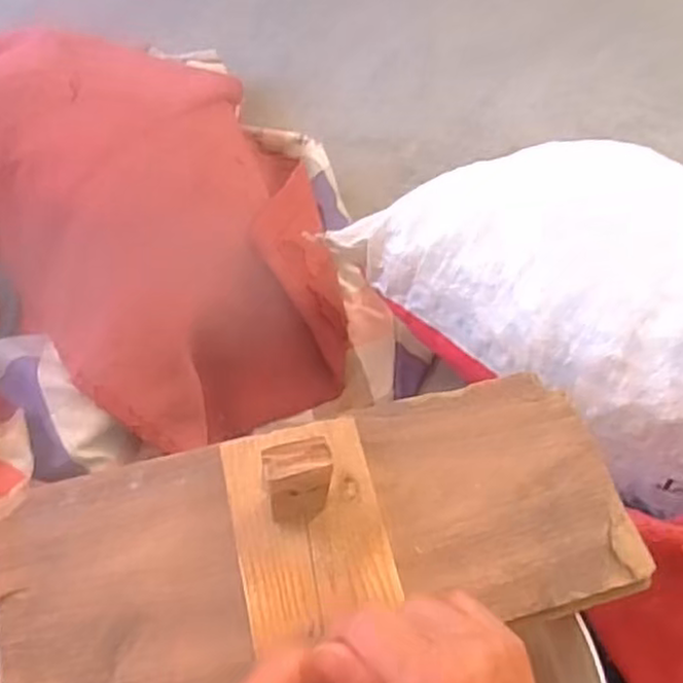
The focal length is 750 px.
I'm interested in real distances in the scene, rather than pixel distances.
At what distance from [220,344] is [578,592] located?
17.65 inches

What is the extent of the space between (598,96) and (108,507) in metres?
1.02

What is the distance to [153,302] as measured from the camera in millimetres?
716

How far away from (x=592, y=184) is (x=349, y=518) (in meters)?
0.48

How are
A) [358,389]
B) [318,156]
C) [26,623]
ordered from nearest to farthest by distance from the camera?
[26,623]
[358,389]
[318,156]

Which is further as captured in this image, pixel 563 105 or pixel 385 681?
pixel 563 105

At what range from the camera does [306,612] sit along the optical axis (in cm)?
42.6

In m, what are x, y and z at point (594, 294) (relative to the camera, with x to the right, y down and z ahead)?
(0.226, -0.042, 0.671)

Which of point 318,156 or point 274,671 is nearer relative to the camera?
point 274,671

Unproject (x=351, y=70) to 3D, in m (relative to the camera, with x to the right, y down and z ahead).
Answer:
(0.015, -0.422, 1.176)

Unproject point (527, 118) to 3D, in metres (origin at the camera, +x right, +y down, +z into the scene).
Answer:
(0.279, -0.334, 1.131)

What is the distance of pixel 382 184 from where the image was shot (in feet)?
3.48

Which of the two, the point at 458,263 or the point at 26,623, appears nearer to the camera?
the point at 26,623

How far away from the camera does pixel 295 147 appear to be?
100.1cm

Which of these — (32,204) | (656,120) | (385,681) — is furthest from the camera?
(656,120)

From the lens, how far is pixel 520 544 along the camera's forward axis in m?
0.47

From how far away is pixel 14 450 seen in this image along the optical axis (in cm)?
68.0

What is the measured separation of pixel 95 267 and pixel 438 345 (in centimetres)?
34.9

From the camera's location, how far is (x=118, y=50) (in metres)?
0.89

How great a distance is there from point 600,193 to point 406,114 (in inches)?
17.77

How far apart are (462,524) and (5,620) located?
0.917 feet

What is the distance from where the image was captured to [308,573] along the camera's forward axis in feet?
1.44

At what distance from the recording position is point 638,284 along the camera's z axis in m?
0.66
